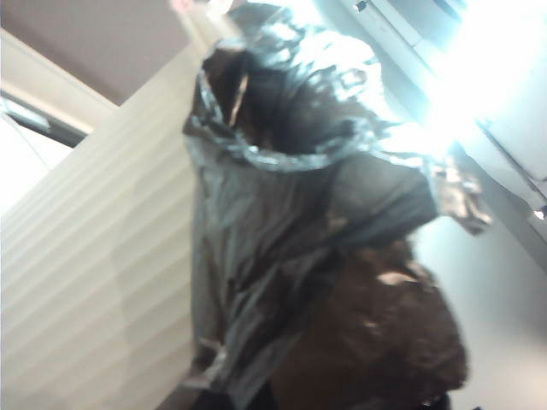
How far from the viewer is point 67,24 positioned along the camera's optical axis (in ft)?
1.779

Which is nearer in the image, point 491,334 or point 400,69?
point 491,334

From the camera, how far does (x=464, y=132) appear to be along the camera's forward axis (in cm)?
469.9

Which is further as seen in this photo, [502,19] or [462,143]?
[462,143]

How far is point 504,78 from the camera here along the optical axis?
3338 millimetres

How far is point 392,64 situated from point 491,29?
93.43 inches

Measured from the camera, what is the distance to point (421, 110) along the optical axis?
520.2 cm

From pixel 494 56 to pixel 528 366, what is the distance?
11.790 ft

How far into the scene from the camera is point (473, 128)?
14.436 feet

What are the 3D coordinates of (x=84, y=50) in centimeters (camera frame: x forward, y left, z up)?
(59.2, 29.8, 23.6)

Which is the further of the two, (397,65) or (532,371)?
(397,65)

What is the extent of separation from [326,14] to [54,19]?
5.858 m

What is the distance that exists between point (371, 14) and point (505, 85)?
2451mm

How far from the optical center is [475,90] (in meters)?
3.837

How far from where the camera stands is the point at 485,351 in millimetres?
4631

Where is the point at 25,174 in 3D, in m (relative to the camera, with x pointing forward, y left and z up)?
(0.435, 0.285, 0.035)

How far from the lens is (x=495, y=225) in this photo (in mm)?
4904

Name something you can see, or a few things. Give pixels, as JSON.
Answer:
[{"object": "black garbage bag", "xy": [291, 222]}, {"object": "trash can", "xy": [256, 222]}]
